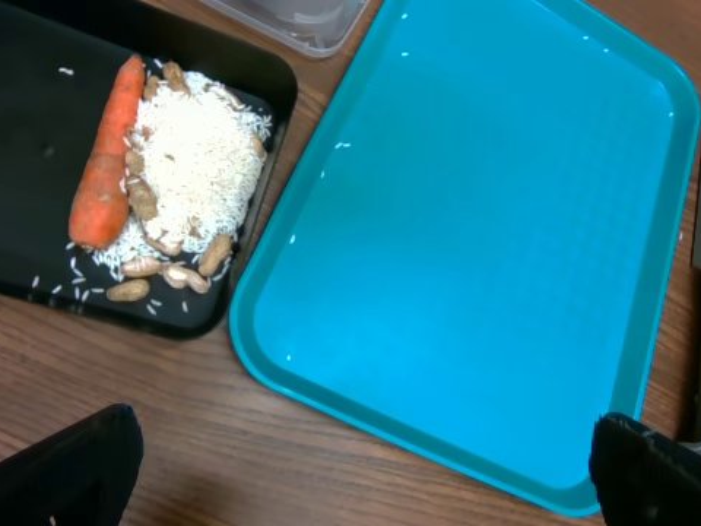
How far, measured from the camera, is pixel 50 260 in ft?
0.917

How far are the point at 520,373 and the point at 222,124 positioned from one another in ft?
0.886

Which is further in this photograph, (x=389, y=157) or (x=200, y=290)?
(x=389, y=157)

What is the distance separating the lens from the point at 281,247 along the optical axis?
315mm

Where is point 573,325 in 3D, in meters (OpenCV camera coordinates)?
(0.173, 0.048, 0.360)

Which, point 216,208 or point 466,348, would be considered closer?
point 216,208

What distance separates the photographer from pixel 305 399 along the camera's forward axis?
0.284 m

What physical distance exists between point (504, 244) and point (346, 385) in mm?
161

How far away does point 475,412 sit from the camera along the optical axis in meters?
0.325

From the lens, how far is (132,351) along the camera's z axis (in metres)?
0.284

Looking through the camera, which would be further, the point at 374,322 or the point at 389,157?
the point at 389,157

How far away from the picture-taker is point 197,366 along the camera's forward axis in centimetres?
29.1

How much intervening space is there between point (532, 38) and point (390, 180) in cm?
20.1

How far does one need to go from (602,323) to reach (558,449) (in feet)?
0.343

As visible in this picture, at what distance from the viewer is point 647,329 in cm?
36.4

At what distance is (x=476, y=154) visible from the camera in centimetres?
37.1

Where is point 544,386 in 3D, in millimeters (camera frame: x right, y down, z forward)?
(143, 91, 343)

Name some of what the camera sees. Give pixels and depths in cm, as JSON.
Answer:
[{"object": "table", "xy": [47, 383], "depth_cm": 26.9}, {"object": "carrot", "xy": [105, 152], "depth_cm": 27.7}]
